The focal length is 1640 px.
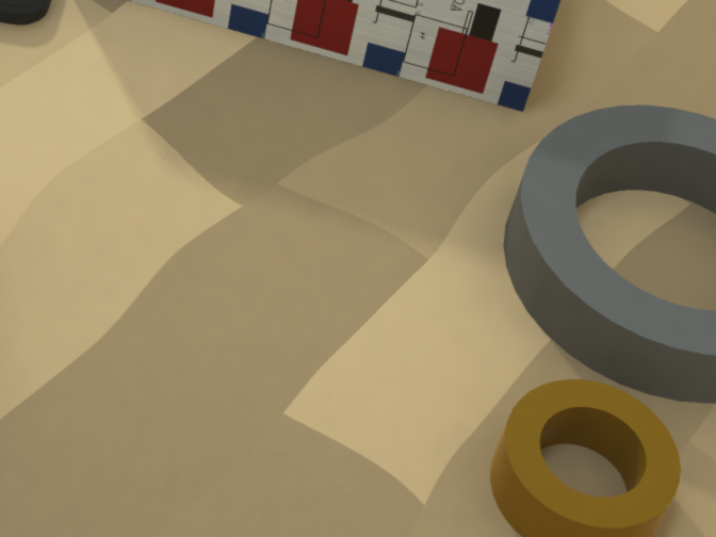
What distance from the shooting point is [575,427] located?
496 mm

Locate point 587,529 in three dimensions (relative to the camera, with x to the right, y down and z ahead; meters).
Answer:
(0.064, 0.073, 0.461)

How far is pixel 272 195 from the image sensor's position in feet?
1.808

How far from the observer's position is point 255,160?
0.561 metres

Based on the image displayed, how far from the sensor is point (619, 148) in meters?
0.562

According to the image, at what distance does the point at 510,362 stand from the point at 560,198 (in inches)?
2.32

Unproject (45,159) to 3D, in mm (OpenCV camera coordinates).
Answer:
(-104, -36, 544)

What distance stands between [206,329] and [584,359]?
0.396 ft

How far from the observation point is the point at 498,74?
591 millimetres

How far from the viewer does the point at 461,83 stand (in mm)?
597

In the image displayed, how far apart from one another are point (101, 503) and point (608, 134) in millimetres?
220

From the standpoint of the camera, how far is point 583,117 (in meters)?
0.568

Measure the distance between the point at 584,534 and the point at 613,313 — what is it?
0.254 feet

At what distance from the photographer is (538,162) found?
1.801ft

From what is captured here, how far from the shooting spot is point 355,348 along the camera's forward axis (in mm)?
513

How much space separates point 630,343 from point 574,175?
2.68 inches

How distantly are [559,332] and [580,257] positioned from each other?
0.025 m

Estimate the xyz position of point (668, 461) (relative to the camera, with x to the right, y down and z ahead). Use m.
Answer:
(0.091, 0.057, 0.480)
